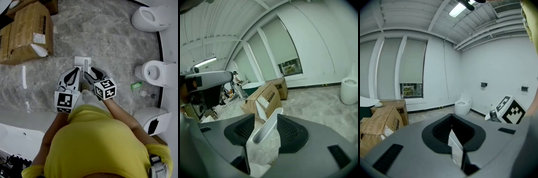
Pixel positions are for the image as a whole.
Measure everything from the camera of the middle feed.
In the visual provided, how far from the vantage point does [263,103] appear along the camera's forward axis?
0.692 metres

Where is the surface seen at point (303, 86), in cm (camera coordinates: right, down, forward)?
(108.8, -8.1, 151.0)

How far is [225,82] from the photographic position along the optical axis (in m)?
0.088

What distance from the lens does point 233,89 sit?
237.5 cm

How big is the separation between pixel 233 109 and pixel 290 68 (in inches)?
113.22

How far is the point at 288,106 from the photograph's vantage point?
116.9cm

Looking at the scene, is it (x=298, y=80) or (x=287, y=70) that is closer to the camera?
(x=298, y=80)

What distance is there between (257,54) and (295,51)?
1.424 metres

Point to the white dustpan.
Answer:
(268,127)

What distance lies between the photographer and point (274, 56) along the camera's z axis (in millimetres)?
1617

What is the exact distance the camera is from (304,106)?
97.1cm

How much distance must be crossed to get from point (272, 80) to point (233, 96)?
10.250 ft

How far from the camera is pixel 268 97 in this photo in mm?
795

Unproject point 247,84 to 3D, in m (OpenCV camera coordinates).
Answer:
(-1.102, -0.240, 2.537)

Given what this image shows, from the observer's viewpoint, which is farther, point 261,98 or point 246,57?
point 246,57

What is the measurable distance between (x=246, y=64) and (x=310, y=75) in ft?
9.105

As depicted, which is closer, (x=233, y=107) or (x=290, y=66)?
(x=290, y=66)

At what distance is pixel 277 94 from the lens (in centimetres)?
102.1
